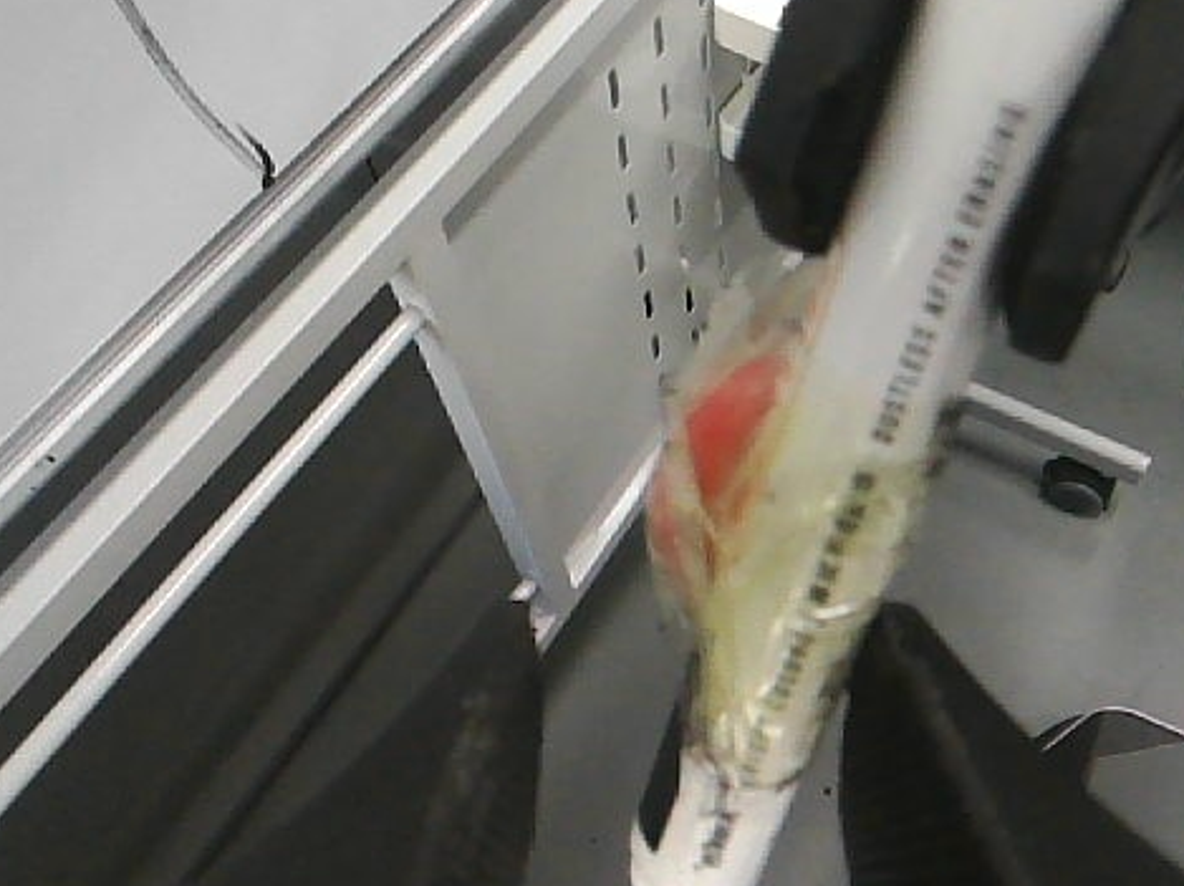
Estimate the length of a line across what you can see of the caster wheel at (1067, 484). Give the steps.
Actual span ≈ 6.5 cm
Endpoints: (1043, 472), (1106, 504)
Apparent span = √((1106 − 1043)² + (504 − 472)²) = 71 px
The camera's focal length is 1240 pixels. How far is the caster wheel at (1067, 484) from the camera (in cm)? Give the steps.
Depth = focal length × actual span / apparent span = 1240 × 6.5 / 71 = 113.5 cm
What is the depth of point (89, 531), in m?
0.38
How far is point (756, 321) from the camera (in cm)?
11.3
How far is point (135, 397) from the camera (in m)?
0.38
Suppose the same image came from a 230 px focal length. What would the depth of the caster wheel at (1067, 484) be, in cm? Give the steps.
Depth = focal length × actual span / apparent span = 230 × 6.5 / 71 = 21.1 cm
